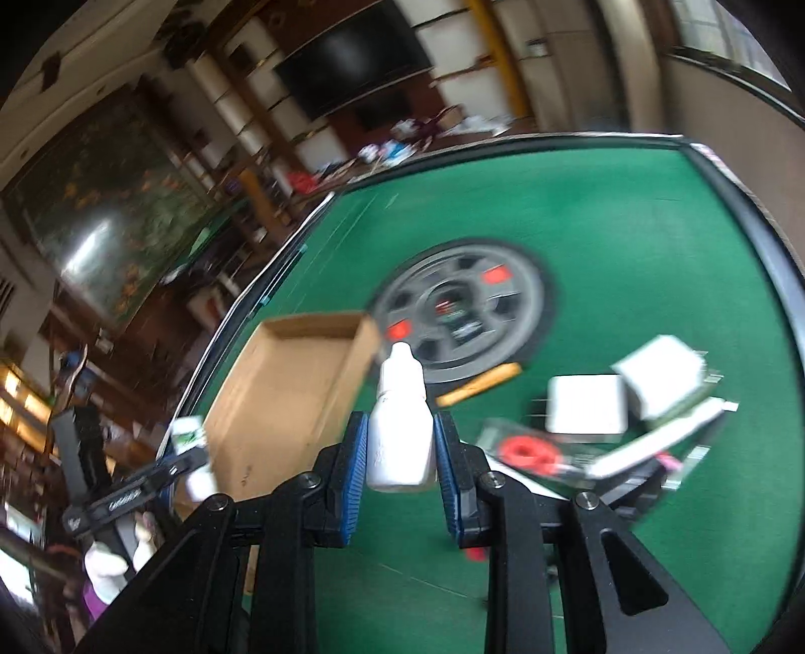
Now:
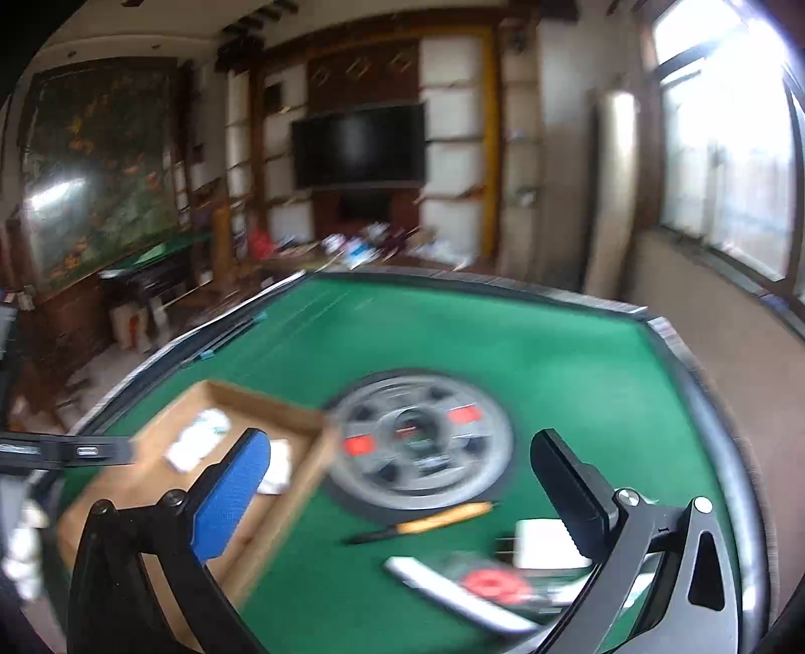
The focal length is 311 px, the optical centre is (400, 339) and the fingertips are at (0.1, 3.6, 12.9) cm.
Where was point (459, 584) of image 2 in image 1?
[490, 454]
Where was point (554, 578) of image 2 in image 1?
[590, 445]
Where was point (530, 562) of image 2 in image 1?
[561, 427]
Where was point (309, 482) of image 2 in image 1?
[357, 377]
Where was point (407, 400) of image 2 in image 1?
[439, 276]
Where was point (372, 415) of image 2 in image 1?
[409, 299]
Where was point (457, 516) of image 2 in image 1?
[489, 381]
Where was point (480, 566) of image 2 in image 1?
[511, 432]
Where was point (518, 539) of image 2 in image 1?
[551, 400]
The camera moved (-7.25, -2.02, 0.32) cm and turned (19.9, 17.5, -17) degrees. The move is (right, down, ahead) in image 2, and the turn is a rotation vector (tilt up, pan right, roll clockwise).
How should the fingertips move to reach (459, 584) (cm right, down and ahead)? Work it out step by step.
Same point in image 1: (490, 454)
Lens distortion: too large to triangulate
Depth by eye ≈ 16.6 cm
Right of the camera ≈ 4.2 cm
Down from the camera ≈ 17.4 cm
From the fingertips = (right, down, depth) - fingertips = (4.2, 17.4, 16.6) - (0.1, 3.6, 12.9) = (4.1, 13.8, 3.7) cm
Is that point where the fingertips would close? no
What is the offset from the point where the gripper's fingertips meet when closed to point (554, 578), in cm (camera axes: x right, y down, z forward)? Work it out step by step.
Same point in image 1: (590, 445)
Lens distortion: too large to triangulate
Depth by eye ≈ 15.7 cm
Right of the camera ≈ 11.4 cm
Down from the camera ≈ 17.8 cm
From the fingertips = (right, down, depth) - fingertips = (11.4, 17.8, 15.7) - (0.1, 3.6, 12.9) = (11.3, 14.2, 2.8) cm
Is that point where the fingertips would close? no
